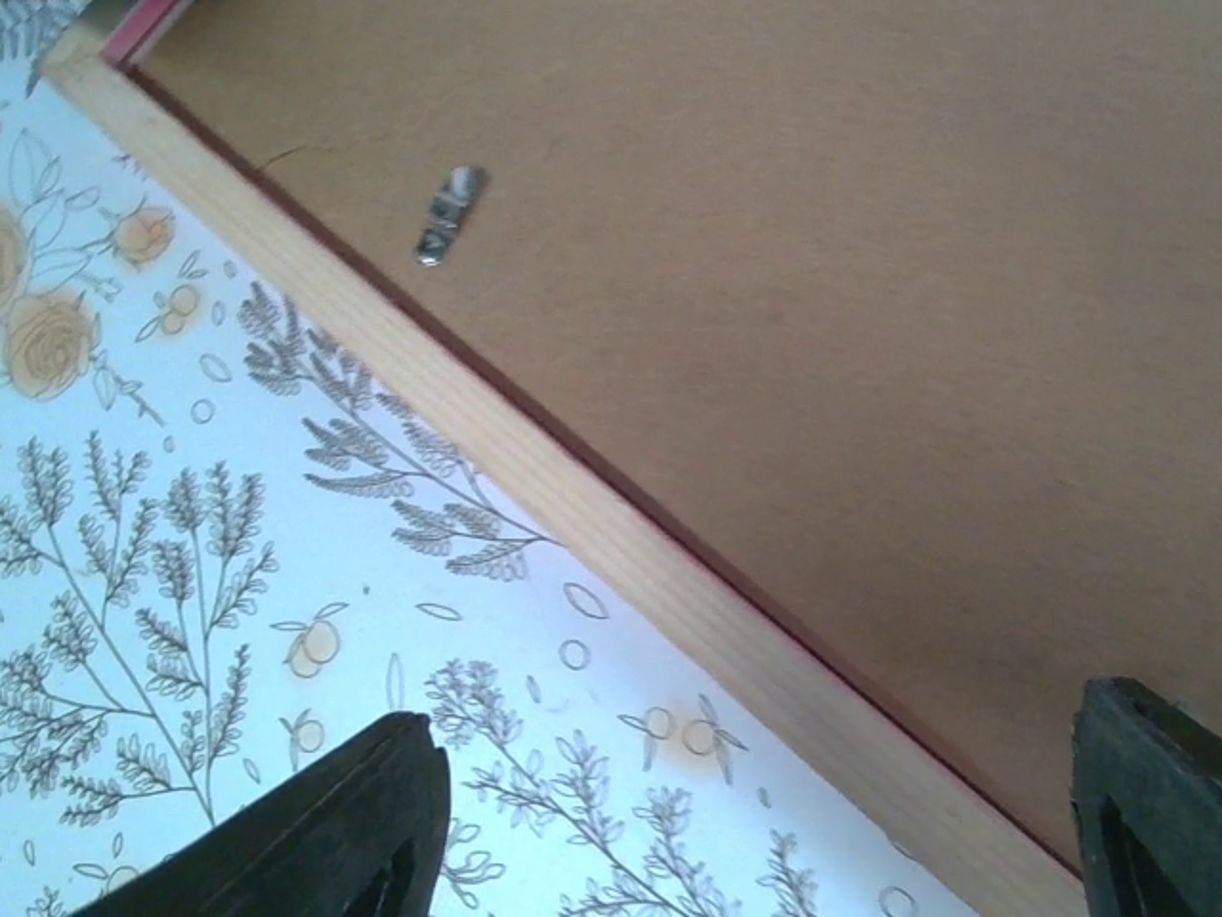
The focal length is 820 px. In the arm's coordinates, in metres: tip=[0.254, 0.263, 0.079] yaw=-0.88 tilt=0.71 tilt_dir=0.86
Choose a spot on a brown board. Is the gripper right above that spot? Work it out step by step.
Brown board: at (997, 291)
Where the gripper would land: (773, 729)
Error right in the picture ≈ 0.047 m
Error up in the picture ≈ 0.084 m
Picture right, in the arm's axes = (cos(yaw), sin(yaw)) = (cos(-0.88), sin(-0.88)) = (0.637, -0.771)
Picture up, in the arm's axes = (-sin(yaw), cos(yaw)) = (0.771, 0.637)
Move = error right × picture right + error up × picture up = 0.047 × (0.637, -0.771) + 0.084 × (0.771, 0.637) = (0.095, 0.017) m
Target = tip + move = (0.254, 0.263) + (0.095, 0.017) = (0.349, 0.280) m
Length of the move = √(0.095² + 0.017²) = 0.097 m
Lined up (within 0.02 m)? 0.097 ≥ 0.02, so no
